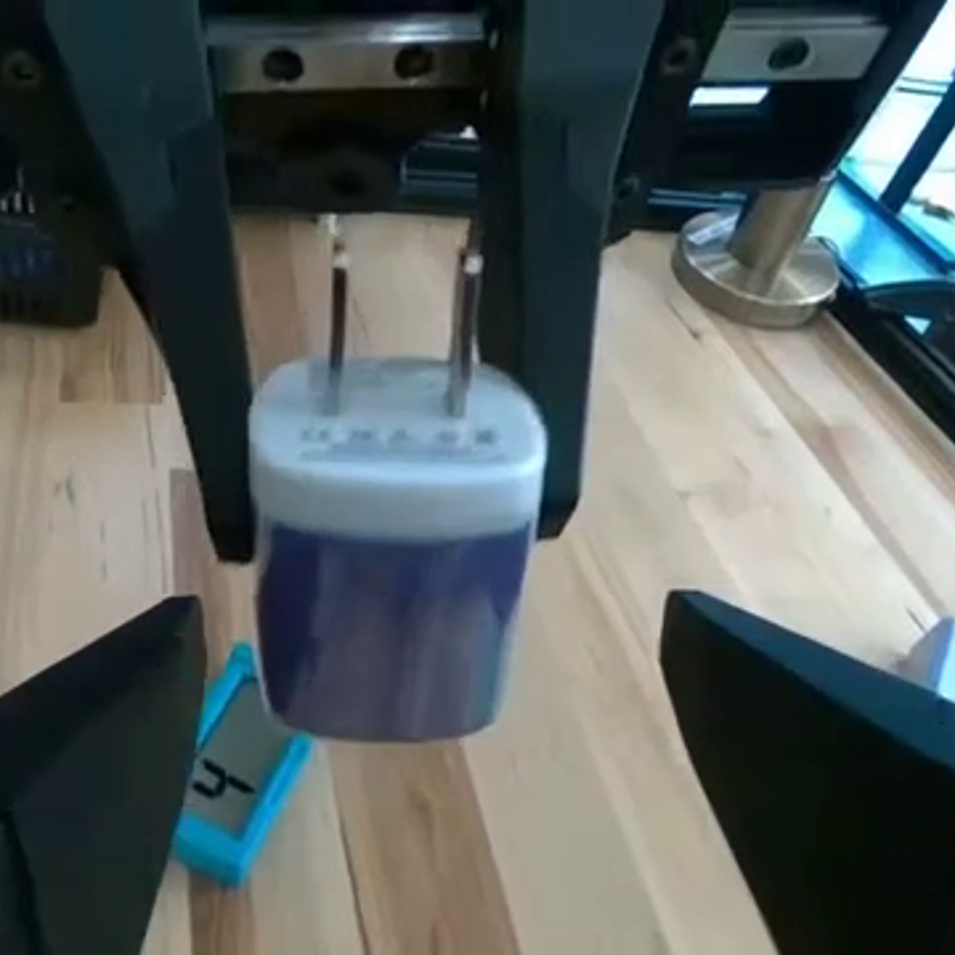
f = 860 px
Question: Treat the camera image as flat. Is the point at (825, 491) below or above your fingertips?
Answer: Above.

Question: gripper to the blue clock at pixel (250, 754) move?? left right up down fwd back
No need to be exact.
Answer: Left by 0.05 m, then down by 0.11 m, then forward by 0.11 m.

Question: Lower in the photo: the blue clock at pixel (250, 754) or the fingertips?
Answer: The blue clock at pixel (250, 754).

